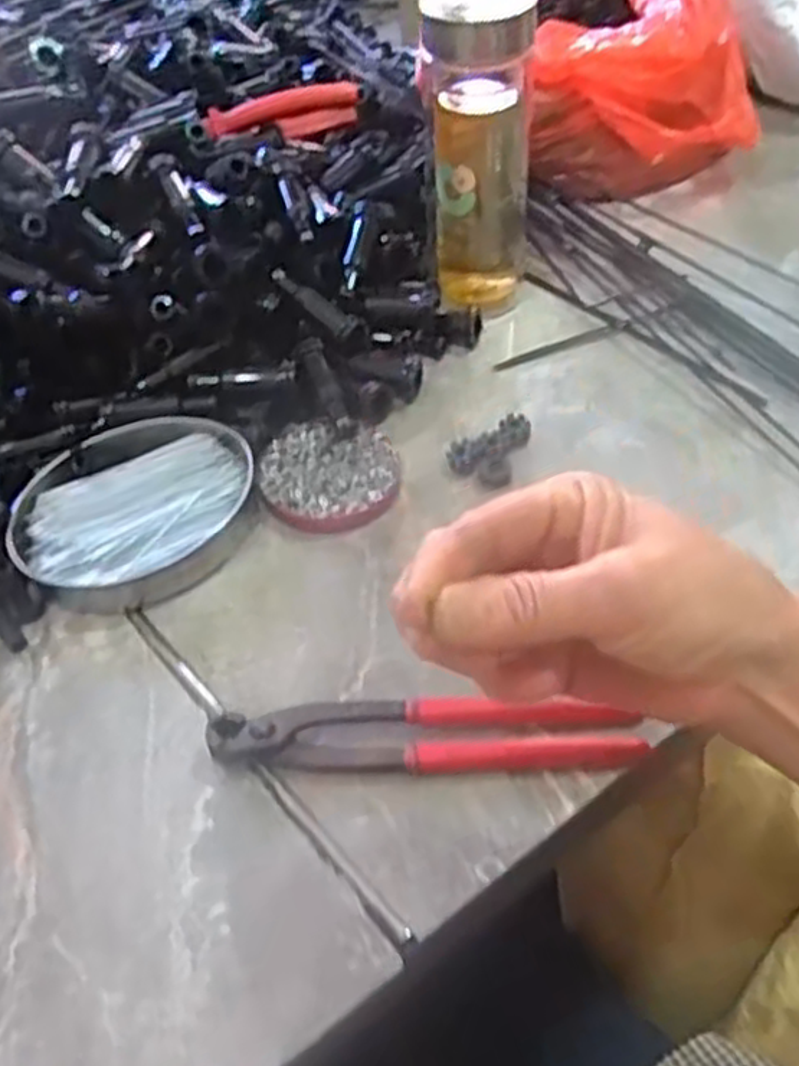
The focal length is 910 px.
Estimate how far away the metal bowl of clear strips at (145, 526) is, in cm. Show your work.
Edge pixels: (8, 515), (251, 515)
Real size ≈ 13.7 cm
Apparent size = 251 − 8 = 243 px
Distance = focal length × real size / apparent size = 910 × 13.7 / 243 = 51.3 cm
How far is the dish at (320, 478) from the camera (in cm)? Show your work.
Edge pixels: (257, 477), (402, 477)
Real size ≈ 8.5 cm
Apparent size = 402 − 257 = 145 px
Distance = focal length × real size / apparent size = 910 × 8.5 / 145 = 53.3 cm
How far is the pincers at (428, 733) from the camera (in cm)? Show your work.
Edge pixels: (206, 744), (636, 733)
Real size ≈ 20.2 cm
Apparent size = √((636 − 206)² + (744 − 733)²) = 430 px
Distance = focal length × real size / apparent size = 910 × 20.2 / 430 = 42.7 cm
